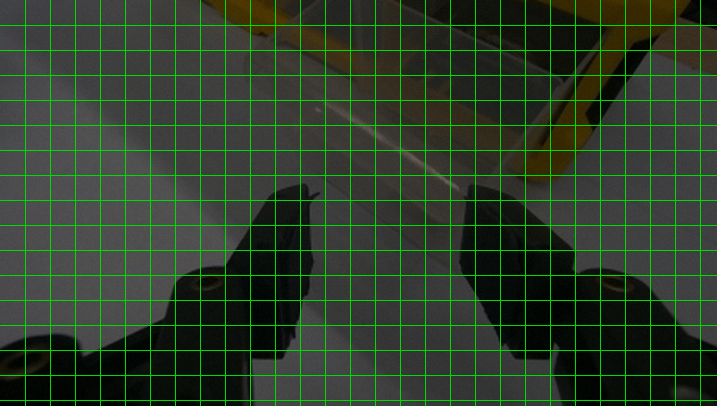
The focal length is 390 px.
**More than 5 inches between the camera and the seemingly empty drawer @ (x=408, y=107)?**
Yes

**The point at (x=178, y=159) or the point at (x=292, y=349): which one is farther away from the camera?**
point at (x=178, y=159)

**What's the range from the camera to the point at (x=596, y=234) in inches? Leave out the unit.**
9.2

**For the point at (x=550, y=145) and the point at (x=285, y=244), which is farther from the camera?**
point at (x=550, y=145)

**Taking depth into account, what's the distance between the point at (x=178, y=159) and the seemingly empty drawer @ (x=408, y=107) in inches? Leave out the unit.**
6.4

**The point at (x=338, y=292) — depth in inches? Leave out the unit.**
8.6

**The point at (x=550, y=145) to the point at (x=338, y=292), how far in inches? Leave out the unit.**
5.6

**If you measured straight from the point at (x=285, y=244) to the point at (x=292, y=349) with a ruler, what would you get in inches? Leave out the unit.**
5.6

